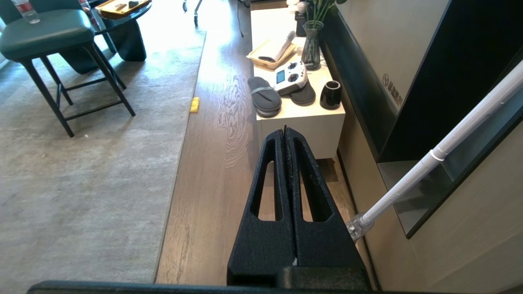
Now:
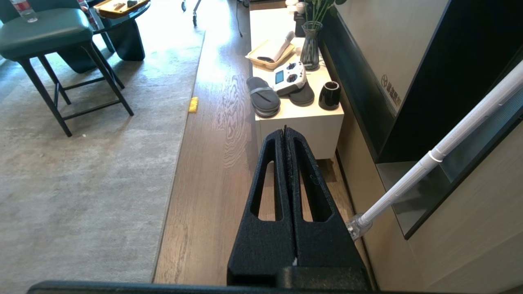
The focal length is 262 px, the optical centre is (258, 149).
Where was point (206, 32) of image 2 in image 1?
[207, 33]
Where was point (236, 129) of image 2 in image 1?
[238, 129]
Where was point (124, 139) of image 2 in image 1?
[126, 139]
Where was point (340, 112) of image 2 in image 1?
[342, 111]
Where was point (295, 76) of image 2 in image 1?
[296, 75]
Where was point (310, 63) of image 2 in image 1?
[311, 63]
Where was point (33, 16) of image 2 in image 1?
[35, 17]
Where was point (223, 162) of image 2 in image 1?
[224, 162]
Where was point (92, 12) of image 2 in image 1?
[93, 12]
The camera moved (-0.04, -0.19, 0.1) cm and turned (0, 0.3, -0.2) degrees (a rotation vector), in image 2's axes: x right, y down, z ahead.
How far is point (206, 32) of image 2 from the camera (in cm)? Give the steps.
Same point in image 1: (207, 33)
Lens distortion: small
Without the rotation = (207, 33) rotated by (0, -0.3, 0.2) degrees = (206, 33)
Disparity in y = 33 − 32 = 1 px, too small to triangulate
Depth ≈ 256.9 cm
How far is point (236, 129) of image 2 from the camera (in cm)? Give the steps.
Same point in image 1: (238, 129)
Lens distortion: small
Without the rotation = (238, 129) rotated by (0, -0.3, 0.2) degrees = (237, 129)
Disparity in x = 237 − 236 = 1 px, too small to triangulate
Depth ≈ 166.2 cm
